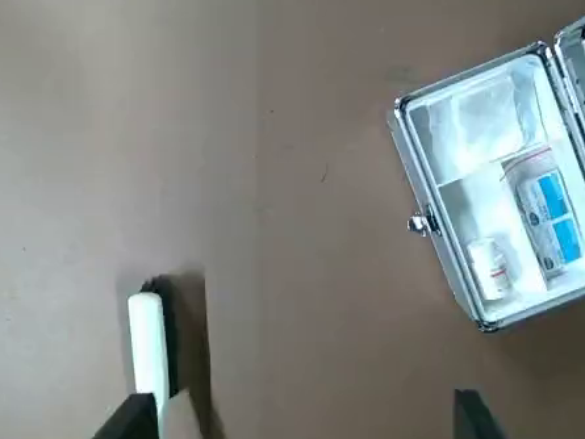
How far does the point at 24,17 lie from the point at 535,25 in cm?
60.7

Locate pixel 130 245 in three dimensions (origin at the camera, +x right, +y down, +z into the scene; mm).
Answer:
(-197, 31, 645)

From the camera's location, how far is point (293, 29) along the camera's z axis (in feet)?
1.971

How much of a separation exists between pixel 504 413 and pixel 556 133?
354 mm

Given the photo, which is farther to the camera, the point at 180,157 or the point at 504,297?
the point at 180,157

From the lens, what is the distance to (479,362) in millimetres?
611

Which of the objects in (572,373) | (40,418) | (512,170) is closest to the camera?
(512,170)

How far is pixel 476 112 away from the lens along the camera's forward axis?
482mm

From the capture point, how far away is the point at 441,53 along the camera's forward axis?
0.584 meters

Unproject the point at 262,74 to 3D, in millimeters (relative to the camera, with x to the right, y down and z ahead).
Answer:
(-35, -173, 609)

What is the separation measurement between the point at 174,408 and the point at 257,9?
0.501 m

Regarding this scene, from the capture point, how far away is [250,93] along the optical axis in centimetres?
61.3

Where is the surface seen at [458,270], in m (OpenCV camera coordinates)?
(0.165, 0.050, 0.495)

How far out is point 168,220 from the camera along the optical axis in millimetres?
637

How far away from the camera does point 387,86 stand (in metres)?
0.594

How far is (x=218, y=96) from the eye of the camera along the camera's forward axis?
24.30 inches

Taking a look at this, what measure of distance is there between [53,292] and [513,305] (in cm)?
54.5

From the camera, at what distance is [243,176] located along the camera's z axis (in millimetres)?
622

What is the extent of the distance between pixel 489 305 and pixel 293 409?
28.7 centimetres

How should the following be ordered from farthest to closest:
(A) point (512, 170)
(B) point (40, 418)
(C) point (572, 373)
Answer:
(B) point (40, 418)
(C) point (572, 373)
(A) point (512, 170)

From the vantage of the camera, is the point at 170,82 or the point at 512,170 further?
the point at 170,82

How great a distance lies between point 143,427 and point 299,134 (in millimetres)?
503
